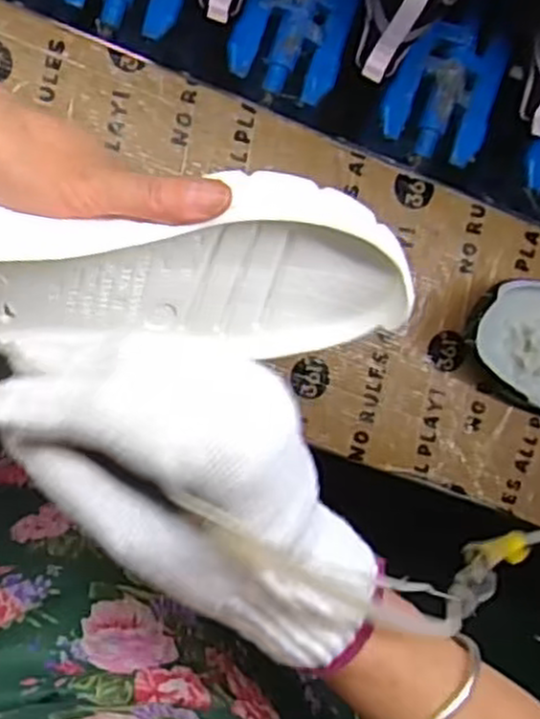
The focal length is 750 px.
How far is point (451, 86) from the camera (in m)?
0.606
